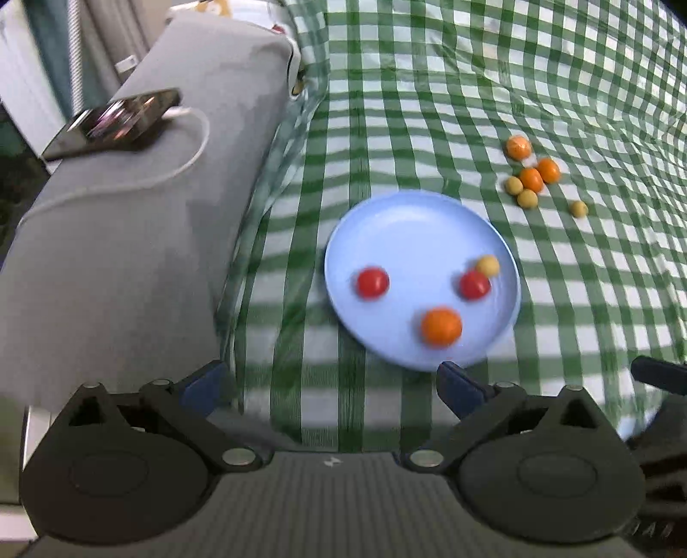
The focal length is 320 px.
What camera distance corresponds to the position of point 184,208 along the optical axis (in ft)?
0.720

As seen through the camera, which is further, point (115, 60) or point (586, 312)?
point (115, 60)

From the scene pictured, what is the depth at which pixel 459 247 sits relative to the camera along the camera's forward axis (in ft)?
1.061

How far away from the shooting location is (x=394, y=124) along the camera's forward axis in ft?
1.416

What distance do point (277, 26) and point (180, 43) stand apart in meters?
0.183

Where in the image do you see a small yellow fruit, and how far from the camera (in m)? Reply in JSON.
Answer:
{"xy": [487, 265], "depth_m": 0.297}

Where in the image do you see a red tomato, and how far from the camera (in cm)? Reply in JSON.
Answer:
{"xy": [373, 282], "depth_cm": 28.8}

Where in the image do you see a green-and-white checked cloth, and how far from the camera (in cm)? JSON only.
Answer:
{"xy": [429, 107], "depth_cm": 45.9}

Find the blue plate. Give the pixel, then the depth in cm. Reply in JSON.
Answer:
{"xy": [412, 223], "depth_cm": 33.7}

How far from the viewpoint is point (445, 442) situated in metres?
0.064

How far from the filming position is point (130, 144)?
7.62 inches

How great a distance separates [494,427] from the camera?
0.068 meters

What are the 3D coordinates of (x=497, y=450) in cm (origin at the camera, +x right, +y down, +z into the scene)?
(3.6, 3.6, 5.7)

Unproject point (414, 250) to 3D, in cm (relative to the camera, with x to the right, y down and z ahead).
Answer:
(8.3, -3.8, 32.4)

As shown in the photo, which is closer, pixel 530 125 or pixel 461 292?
pixel 461 292

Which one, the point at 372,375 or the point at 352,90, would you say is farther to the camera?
the point at 352,90

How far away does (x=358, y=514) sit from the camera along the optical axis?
0.044m

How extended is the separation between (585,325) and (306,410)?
0.316m

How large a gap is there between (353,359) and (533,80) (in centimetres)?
63.6

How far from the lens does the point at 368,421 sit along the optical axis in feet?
0.846

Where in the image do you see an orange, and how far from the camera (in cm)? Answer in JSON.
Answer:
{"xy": [442, 326], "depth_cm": 26.2}

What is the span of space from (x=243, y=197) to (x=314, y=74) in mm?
288

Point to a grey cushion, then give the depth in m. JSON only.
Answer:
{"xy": [129, 223], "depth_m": 0.185}
